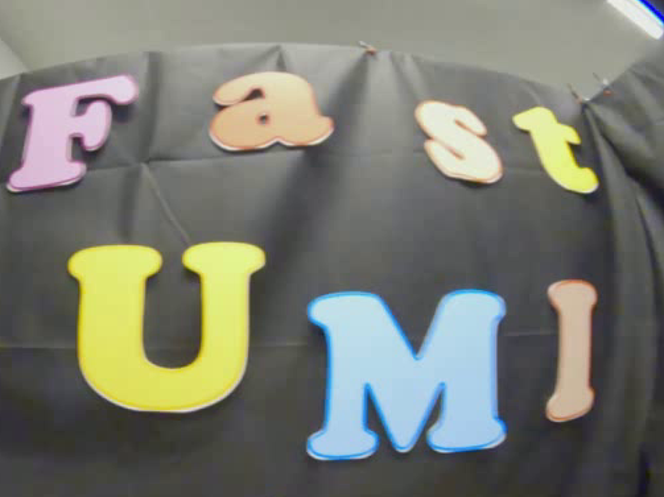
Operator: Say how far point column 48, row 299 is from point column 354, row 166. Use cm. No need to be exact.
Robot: around 67 cm
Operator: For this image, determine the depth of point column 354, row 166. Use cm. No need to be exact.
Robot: around 85 cm
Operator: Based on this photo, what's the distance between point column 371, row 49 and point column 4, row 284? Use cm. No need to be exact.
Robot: around 108 cm
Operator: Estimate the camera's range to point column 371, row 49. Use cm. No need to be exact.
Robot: around 101 cm
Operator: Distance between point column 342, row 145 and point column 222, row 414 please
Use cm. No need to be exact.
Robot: around 64 cm
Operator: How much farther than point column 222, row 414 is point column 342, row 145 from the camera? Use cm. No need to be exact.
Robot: around 25 cm
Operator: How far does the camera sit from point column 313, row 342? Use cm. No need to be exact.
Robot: around 70 cm
